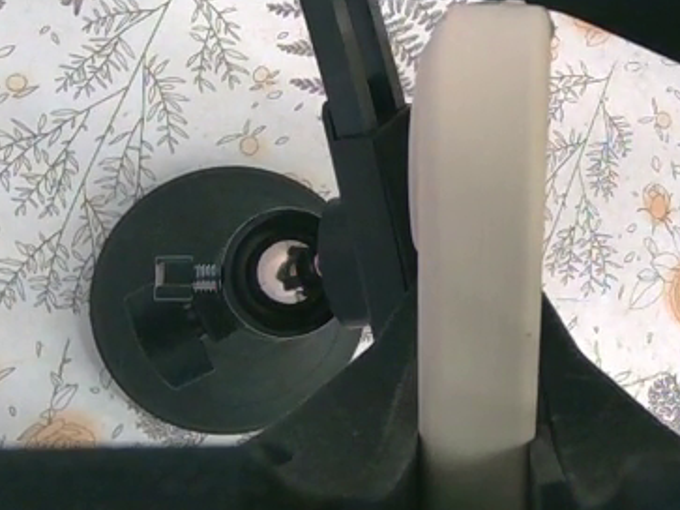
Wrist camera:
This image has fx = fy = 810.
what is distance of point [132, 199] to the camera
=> 36.3 centimetres from the camera.
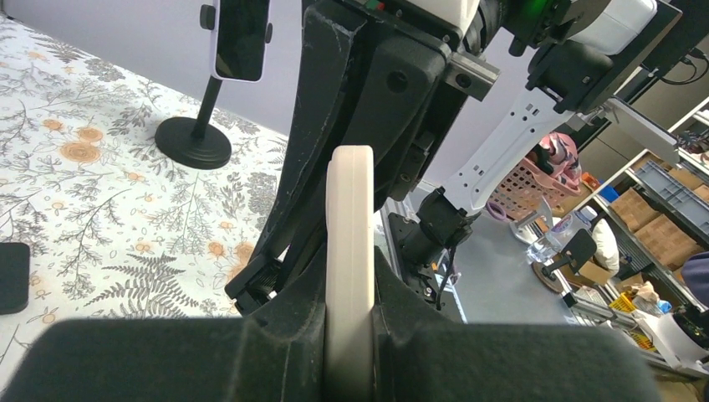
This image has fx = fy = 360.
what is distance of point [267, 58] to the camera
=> 70.9 centimetres from the camera.
